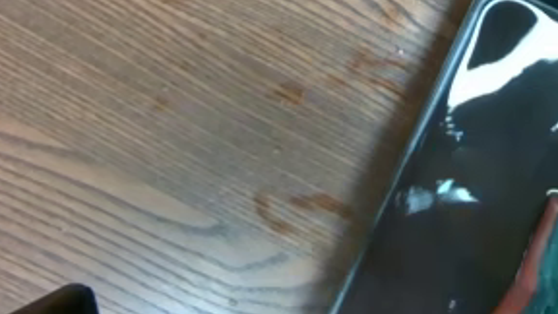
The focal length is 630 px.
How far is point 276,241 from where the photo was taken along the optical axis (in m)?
0.369

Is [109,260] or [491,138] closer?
[491,138]

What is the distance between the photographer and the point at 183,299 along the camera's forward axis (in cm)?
38.3

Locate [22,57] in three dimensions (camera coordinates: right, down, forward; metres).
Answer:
(-0.136, -0.055, 0.372)

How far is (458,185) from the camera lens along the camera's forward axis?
1.129 ft

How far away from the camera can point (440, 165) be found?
344 mm

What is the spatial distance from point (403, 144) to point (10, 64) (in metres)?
0.219

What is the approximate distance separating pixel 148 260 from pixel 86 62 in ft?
0.377

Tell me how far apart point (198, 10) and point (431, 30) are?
127 millimetres

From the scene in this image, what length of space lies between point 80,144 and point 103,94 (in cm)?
3.1

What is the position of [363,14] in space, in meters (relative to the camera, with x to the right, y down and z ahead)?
(0.046, -0.078, 0.339)

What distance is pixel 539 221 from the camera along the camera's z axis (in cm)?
34.1

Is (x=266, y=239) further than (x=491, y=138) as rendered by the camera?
Yes

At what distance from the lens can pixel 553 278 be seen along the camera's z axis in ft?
1.126

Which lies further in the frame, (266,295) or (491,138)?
(266,295)

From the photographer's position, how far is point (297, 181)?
36.1cm

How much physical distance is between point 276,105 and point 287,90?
11 millimetres

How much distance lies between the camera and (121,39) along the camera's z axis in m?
0.362

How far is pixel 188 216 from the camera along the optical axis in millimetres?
374

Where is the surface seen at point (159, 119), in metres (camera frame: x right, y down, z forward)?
(-0.063, -0.022, 0.367)

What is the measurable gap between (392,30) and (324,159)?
0.268 feet
